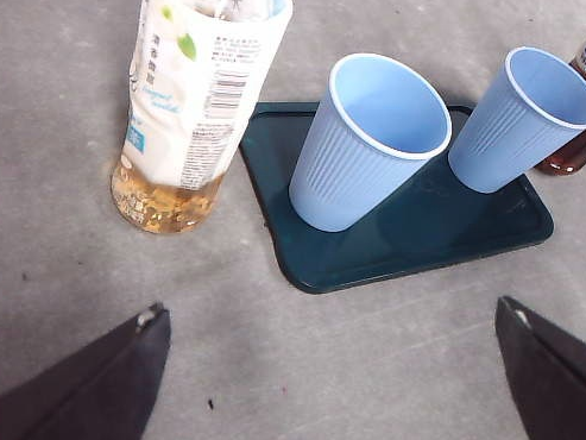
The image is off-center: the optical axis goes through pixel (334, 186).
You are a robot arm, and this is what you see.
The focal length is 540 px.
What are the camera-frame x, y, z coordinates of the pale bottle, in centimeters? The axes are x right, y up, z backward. (-6.0, 4.8, -24.5)
